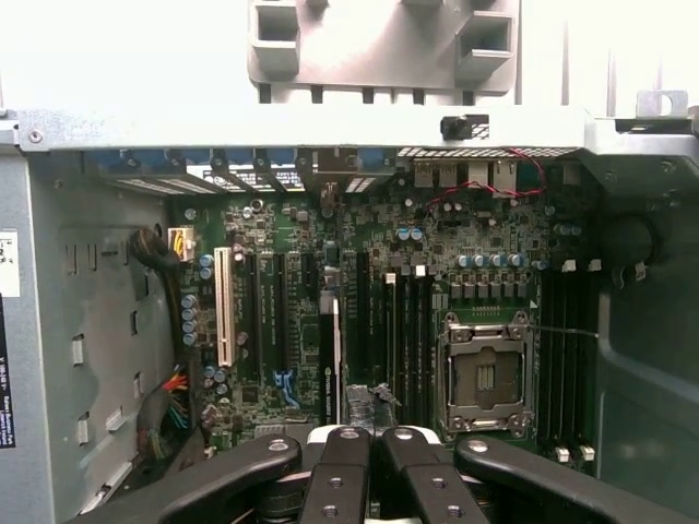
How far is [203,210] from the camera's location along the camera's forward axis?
315 mm

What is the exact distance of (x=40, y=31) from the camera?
1.017 feet

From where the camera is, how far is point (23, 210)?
0.169 m

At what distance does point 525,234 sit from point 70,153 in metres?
0.298

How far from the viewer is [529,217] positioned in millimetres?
330

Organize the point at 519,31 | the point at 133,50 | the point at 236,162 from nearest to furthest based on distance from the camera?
1. the point at 236,162
2. the point at 133,50
3. the point at 519,31

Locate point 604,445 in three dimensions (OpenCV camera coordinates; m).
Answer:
(0.202, 0.141, 0.335)

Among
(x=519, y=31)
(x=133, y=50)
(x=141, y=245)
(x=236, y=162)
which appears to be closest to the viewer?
(x=236, y=162)

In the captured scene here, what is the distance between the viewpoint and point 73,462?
194mm

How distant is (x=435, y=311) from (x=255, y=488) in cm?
25.3

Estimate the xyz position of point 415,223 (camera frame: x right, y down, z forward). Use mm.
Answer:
(50, -33, 324)

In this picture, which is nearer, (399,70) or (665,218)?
(665,218)

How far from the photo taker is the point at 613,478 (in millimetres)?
326

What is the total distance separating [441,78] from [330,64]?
8.7 centimetres

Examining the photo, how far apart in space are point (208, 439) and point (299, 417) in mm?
71

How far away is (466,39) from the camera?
316 millimetres

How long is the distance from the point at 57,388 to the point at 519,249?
0.304 m

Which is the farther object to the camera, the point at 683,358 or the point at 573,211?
the point at 573,211

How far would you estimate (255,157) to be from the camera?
8.12 inches

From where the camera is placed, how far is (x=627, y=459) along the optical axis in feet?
1.015

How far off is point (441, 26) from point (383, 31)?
4.6 centimetres

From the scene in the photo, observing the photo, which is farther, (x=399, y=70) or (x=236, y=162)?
(x=399, y=70)

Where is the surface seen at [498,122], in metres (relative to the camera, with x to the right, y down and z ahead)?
(0.061, -0.058, 0.173)
